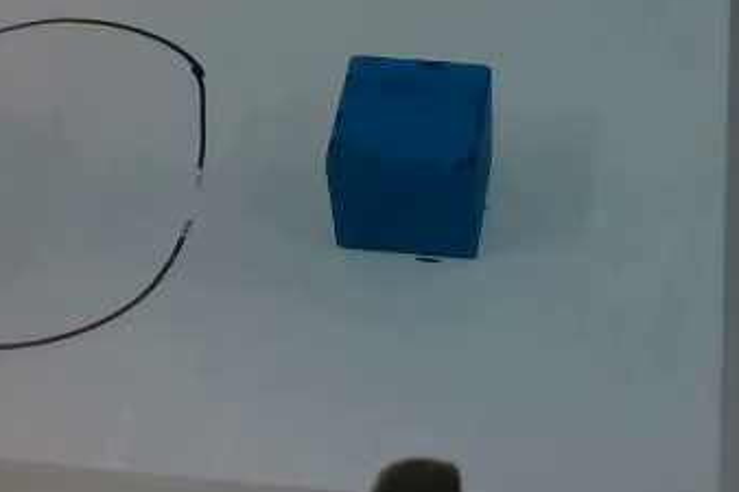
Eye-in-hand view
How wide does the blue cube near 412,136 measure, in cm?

around 5.2 cm

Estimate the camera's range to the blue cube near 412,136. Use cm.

around 43.2 cm

